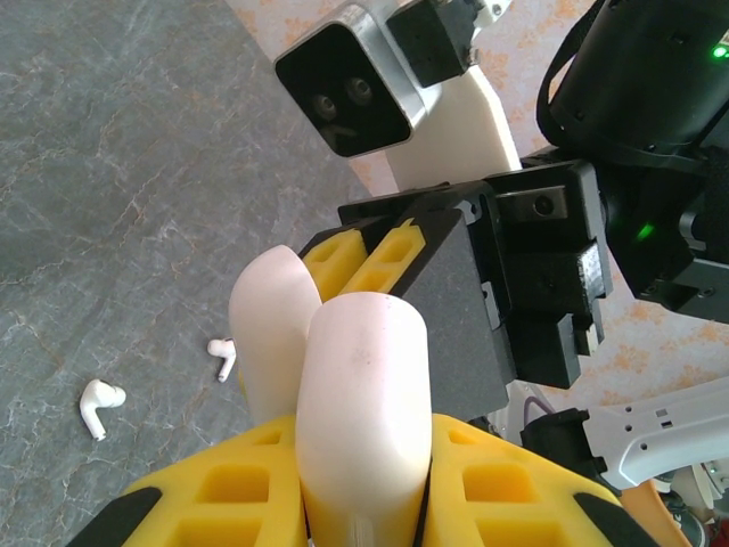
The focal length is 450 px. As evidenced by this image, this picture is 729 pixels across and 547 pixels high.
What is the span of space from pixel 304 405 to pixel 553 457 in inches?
17.22

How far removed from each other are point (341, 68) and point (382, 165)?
580 millimetres

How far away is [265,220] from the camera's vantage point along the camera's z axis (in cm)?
45.5

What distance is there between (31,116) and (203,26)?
0.298m

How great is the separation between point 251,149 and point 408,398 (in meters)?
0.472

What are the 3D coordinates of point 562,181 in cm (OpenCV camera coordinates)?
(5.9, -2.7, 13.0)

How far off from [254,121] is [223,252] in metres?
0.210

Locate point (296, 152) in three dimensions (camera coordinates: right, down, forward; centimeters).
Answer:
(-7.8, -15.4, 56.3)

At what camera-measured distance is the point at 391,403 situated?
0.061 metres

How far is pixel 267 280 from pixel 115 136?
351 millimetres

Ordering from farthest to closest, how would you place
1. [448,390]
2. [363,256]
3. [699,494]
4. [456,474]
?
[699,494], [363,256], [448,390], [456,474]

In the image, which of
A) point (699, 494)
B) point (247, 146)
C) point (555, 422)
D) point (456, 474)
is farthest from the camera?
point (699, 494)

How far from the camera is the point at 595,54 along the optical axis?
0.534 ft

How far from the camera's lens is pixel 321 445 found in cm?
6.0

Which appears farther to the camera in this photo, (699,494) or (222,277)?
(699,494)

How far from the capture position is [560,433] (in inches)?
16.95

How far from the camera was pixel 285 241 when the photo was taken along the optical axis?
1.517 ft

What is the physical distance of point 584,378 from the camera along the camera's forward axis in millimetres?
747

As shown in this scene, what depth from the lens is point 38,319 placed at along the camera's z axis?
25.7 centimetres

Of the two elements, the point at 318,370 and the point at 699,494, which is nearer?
the point at 318,370

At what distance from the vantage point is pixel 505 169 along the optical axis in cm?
15.3

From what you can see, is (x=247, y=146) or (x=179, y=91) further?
(x=247, y=146)

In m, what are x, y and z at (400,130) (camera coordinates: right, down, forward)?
(0.013, -0.047, 0.145)
